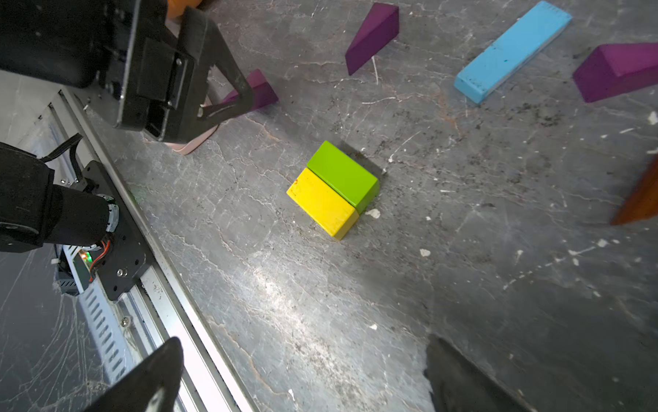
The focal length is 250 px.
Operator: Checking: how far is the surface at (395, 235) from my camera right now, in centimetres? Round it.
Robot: 22 centimetres.
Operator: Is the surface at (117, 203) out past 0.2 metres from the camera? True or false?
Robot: True.
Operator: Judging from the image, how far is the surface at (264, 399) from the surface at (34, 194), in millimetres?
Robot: 291 millimetres.
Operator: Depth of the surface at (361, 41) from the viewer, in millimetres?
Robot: 242 millimetres.
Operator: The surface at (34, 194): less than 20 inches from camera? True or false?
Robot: True.
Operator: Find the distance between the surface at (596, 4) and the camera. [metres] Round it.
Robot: 0.23 metres.
